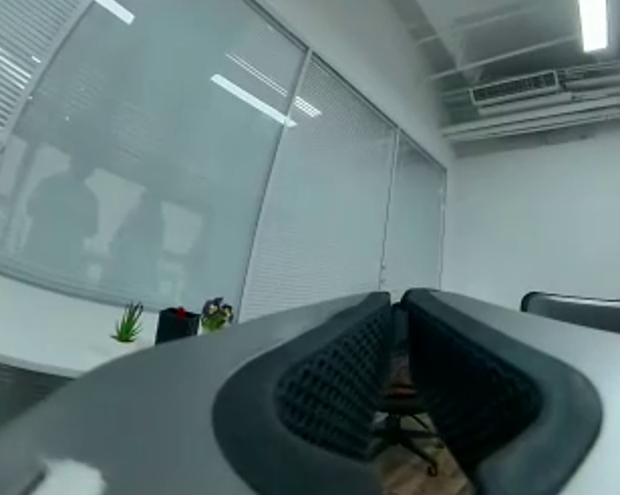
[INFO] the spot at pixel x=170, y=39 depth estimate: 3.7 feet
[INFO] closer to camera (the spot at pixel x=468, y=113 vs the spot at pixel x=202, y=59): The spot at pixel x=202, y=59
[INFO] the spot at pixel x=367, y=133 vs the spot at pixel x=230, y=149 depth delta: 2.2 feet
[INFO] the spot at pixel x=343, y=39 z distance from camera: 5.9 feet
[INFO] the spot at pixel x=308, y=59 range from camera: 5.3 feet
